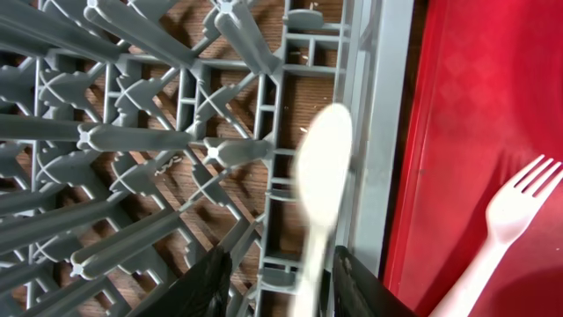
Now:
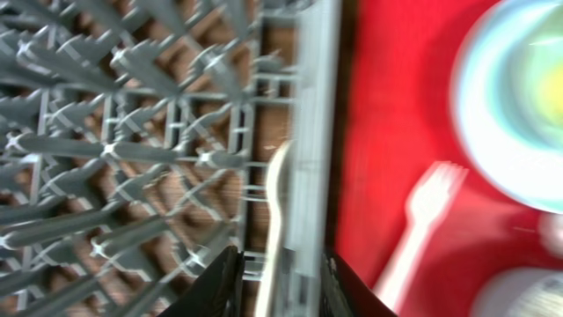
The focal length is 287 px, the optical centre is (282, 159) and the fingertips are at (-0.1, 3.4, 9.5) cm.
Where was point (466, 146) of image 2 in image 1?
out of view
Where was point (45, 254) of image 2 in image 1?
[43, 249]
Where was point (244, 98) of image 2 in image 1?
[271, 65]
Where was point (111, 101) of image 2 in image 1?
[111, 71]
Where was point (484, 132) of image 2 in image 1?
out of view
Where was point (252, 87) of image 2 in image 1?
[282, 51]
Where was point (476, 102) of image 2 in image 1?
out of view
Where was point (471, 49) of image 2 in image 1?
out of view
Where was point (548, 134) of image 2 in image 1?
out of view
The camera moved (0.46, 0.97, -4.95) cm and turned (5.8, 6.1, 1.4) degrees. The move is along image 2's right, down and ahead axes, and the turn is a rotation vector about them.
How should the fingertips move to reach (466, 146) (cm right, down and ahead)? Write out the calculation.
Match in image 1: out of view, so can't triangulate
Estimated depth ≈ 23.9 cm
Right of the camera ≈ 15.5 cm
Down from the camera ≈ -1.1 cm
From the fingertips = (right, down, depth) - fingertips = (15.5, -1.1, 23.9) - (-0.1, 3.4, 9.5) = (15.6, -4.5, 14.4) cm
Between the fingers? no
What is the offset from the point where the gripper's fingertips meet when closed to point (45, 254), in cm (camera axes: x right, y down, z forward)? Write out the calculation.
Match in image 1: (43, 249)
Lens distortion: small
Corrected for the turn = (43, 249) rotated by (-5.8, -6.1, -1.4) degrees = (-23, 301)
Parallax in x = -23 - 45 = -68 px
Pixels from centre = -23 - 282 = -305 px
Depth = (focal length * move right - pixels from centre * move ahead) / parallax = (287 * 0.46 - (-305) * (-4.95)) / (-68) = (132.02 - 1509.75) / (-68) = -1377.73 / (-68) = 20.3 cm
Right of the camera ≈ -17.1 cm
Down from the camera ≈ 6.8 cm
From the fingertips = (right, down, depth) - fingertips = (-17.1, 6.8, 20.3) - (-0.1, 3.4, 9.5) = (-17.0, 3.4, 10.8) cm
Between the fingers? no
